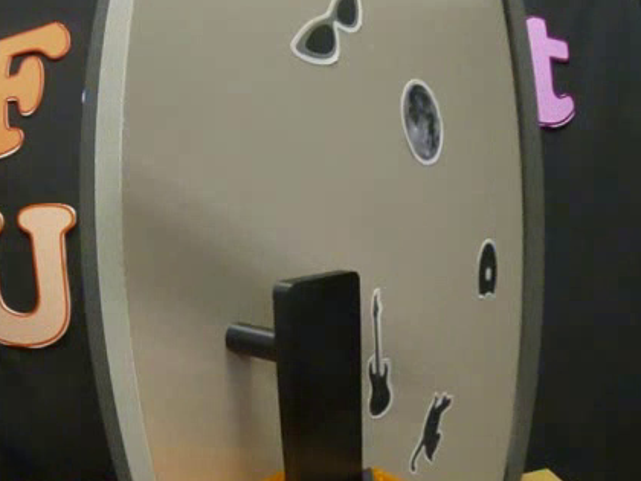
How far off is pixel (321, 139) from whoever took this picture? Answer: 16.3 centimetres
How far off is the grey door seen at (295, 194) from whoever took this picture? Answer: 15.4 centimetres
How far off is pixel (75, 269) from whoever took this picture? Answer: 68.9 centimetres
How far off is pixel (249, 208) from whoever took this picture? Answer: 14.0 centimetres
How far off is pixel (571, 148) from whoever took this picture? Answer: 84.6 centimetres
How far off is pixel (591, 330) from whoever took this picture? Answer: 86.6 centimetres
